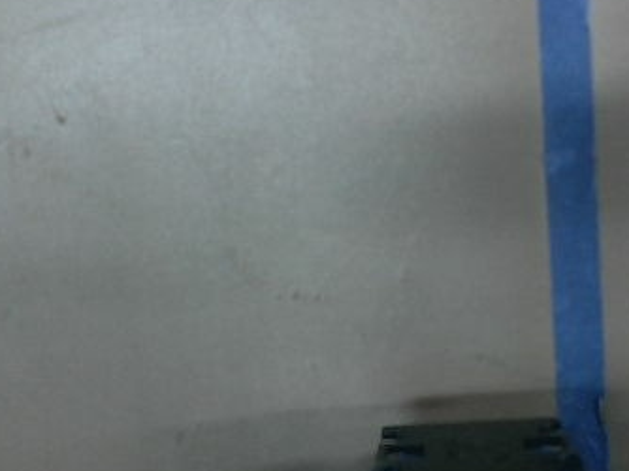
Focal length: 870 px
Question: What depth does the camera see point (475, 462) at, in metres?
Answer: 0.146

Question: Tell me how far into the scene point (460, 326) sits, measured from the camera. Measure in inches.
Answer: 6.9

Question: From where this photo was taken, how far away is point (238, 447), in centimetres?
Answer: 18.4

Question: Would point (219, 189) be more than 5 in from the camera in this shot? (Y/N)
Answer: Y

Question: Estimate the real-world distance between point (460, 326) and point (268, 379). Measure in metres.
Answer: 0.041

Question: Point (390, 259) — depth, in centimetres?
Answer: 17.5

